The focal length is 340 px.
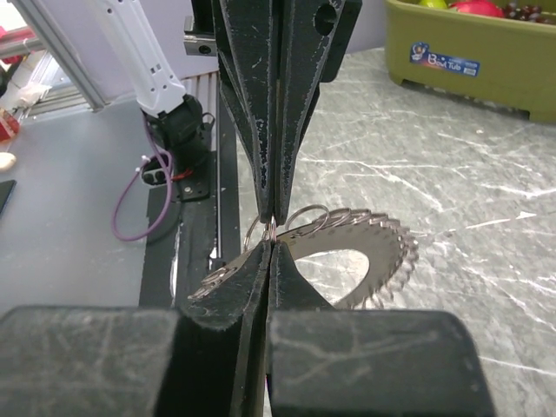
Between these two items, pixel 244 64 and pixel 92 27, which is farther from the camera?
pixel 92 27

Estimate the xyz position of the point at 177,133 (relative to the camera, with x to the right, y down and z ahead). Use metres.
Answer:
(-0.173, -0.119, 0.552)

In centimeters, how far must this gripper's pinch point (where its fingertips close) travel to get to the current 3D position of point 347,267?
35.1

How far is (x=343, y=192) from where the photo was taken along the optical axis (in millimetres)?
559

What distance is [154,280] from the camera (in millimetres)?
516

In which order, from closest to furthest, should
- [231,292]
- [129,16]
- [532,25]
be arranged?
1. [231,292]
2. [129,16]
3. [532,25]

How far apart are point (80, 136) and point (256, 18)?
803mm

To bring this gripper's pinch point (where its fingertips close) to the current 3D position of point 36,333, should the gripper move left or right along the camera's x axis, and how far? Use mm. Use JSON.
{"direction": "left", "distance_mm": 19}

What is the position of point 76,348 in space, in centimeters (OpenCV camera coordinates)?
(-1.9, 1.3, 3.2)

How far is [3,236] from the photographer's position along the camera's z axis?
62.2 cm

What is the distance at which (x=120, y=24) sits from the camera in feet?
1.365

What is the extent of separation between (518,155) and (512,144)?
0.084 feet

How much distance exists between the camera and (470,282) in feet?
1.443

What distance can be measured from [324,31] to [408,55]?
58.8cm

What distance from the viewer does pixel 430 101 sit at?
2.144 feet

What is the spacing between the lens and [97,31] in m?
0.721

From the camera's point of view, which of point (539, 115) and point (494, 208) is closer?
point (494, 208)

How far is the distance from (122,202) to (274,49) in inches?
23.01

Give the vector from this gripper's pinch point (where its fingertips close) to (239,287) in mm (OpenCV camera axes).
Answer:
(-7, 3, -57)

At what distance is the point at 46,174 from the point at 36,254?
0.210m

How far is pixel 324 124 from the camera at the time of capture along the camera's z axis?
66.4cm

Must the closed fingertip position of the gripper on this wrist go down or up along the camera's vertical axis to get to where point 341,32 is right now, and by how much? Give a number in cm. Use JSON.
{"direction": "up", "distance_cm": 9.7}

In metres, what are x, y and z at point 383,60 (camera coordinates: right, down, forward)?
(0.221, -0.327, 0.756)

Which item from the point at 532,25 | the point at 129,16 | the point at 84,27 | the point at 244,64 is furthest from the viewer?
the point at 84,27

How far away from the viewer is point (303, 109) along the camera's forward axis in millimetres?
128

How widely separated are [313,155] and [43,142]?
0.633m

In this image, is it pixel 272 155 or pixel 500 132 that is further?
pixel 500 132
